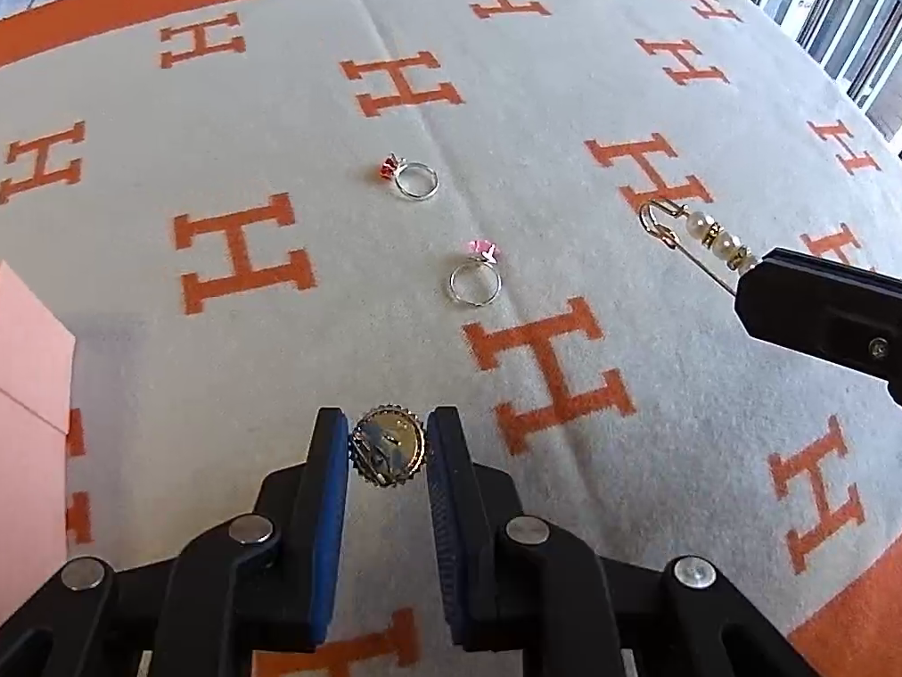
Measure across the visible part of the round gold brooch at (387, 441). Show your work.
True span ≈ 2.0 cm
Opposite edges: (387, 404), (387, 487)
Apparent span = 487 − 404 = 83 px
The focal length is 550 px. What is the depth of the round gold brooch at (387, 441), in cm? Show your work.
Distance from the camera = focal length × true span / apparent span = 550 × 2.0 / 83 = 13.3 cm
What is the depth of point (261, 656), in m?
0.123
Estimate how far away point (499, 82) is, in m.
0.242
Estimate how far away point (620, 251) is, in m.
0.192
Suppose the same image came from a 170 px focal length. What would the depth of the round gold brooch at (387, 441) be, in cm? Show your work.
Distance from the camera = focal length × true span / apparent span = 170 × 2.0 / 83 = 4.1 cm
